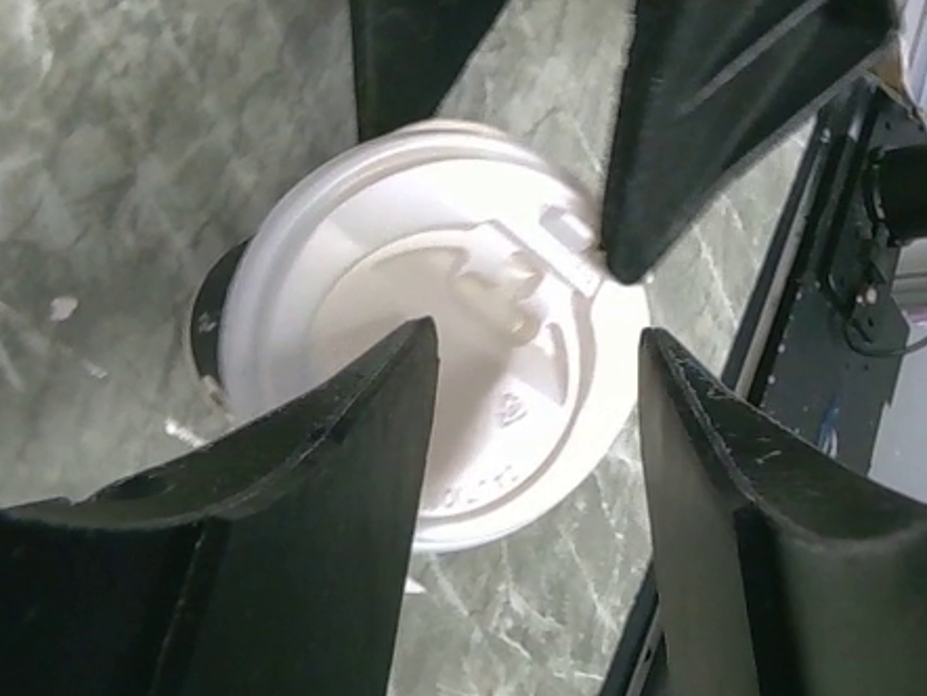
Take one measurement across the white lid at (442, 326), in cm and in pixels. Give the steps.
Physical span: about 9.0 cm
Edges: (279, 206), (609, 448)
Span in pixels = sqrt((609 - 279)^2 + (448 - 206)^2) = 409 px
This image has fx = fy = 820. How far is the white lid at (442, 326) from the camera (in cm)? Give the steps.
Depth = focal length * physical span / span in pixels = 820 * 9.0 / 409 = 18.0 cm
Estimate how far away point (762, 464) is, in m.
0.085
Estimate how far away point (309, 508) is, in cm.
7.9
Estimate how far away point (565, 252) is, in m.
0.175
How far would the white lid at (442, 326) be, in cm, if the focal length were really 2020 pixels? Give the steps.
Depth = focal length * physical span / span in pixels = 2020 * 9.0 / 409 = 44.4 cm
